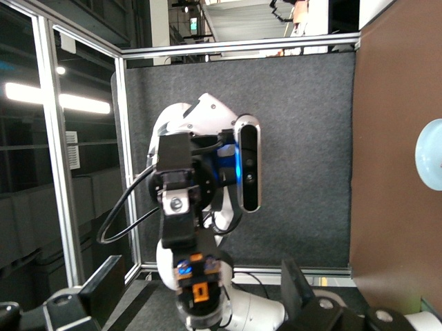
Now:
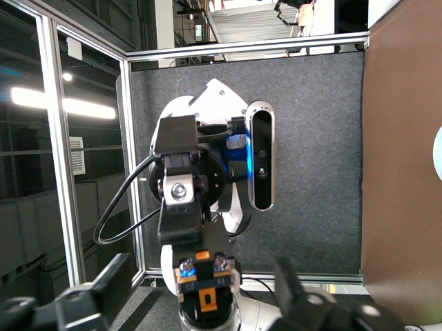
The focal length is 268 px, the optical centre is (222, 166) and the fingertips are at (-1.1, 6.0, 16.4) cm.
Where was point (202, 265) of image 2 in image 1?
[196, 264]
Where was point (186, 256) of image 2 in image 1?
[183, 257]
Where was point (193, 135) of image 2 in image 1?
[187, 154]
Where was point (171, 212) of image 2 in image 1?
[170, 221]
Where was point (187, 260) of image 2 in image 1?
[184, 261]
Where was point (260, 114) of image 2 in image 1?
[246, 127]
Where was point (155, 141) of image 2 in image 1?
[154, 161]
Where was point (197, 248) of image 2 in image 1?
[192, 251]
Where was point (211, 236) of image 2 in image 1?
[203, 241]
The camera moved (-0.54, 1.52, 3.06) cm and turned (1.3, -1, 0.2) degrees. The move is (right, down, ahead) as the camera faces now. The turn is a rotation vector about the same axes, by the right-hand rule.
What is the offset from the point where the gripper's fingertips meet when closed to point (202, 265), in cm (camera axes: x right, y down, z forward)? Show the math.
In image 1: (196, 264)
Lens distortion: small
Without the rotation = (196, 264) rotated by (-1.3, 1, -0.2) degrees = (201, 271)
Disparity in y = 271 - 265 = 6 px, too small to triangulate
Depth: about 15.9 cm
Right of the camera = (x - centre x) * depth / focal length = (202 - 222) * 15.9 / 268 = -1.2 cm
Down from the camera = (y - centre y) * depth / focal length = (265 - 166) * 15.9 / 268 = 5.9 cm
Offset = (right, down, depth) - fingertips = (-1.2, 5.9, 15.9) - (-1.1, 6.0, 16.4) = (-0.1, -0.1, -0.5) cm
Between the fingers? yes
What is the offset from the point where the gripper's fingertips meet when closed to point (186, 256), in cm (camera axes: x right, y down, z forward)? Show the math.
In image 1: (183, 257)
Lens distortion: small
Without the rotation = (183, 257) rotated by (-1.3, 1, -0.2) degrees = (188, 264)
Disparity in y = 264 - 256 = 8 px, too small to triangulate
Depth: about 16.0 cm
Right of the camera = (x - centre x) * depth / focal length = (186 - 222) * 16.0 / 268 = -2.1 cm
Down from the camera = (y - centre y) * depth / focal length = (256 - 166) * 16.0 / 268 = 5.4 cm
Offset = (right, down, depth) - fingertips = (-2.1, 5.4, 16.0) - (-1.1, 6.0, 16.4) = (-1.0, -0.6, -0.4) cm
Between the fingers? yes
